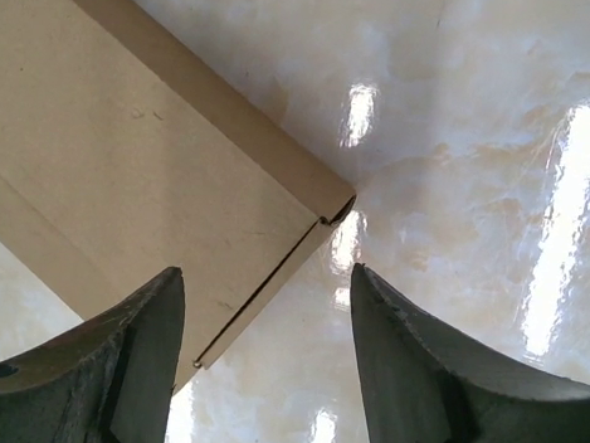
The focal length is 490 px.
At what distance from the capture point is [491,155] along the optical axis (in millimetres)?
207

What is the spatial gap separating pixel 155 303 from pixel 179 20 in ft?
0.55

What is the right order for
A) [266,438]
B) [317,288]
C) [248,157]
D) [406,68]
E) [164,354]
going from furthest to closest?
[266,438]
[317,288]
[406,68]
[248,157]
[164,354]

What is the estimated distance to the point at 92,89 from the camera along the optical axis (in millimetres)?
196

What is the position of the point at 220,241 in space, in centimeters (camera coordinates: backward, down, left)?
(-19.6, 0.8, 3.0)

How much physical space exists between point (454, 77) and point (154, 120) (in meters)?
0.12

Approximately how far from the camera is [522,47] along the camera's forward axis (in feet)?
0.63

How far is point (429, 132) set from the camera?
212 millimetres

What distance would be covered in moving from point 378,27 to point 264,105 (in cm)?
6.1

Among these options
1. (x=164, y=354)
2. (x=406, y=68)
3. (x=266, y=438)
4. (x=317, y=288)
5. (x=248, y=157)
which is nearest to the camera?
(x=164, y=354)

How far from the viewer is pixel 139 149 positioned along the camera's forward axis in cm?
19.7

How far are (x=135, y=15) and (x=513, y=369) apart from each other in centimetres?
21.4

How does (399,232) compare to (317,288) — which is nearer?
(399,232)

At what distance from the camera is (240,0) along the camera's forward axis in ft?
0.72

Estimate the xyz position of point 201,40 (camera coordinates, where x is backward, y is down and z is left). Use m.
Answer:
(-0.231, -0.086, 0.044)

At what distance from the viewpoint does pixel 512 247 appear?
0.21 meters

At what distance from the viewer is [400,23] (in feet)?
0.67

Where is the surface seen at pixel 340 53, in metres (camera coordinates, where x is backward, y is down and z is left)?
(-0.214, -0.073, -0.020)

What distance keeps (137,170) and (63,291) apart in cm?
7.7

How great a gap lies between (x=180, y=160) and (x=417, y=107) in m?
0.10

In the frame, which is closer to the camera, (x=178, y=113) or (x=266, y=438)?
(x=178, y=113)

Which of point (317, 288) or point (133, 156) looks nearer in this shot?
point (133, 156)

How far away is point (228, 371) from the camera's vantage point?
27.9 centimetres
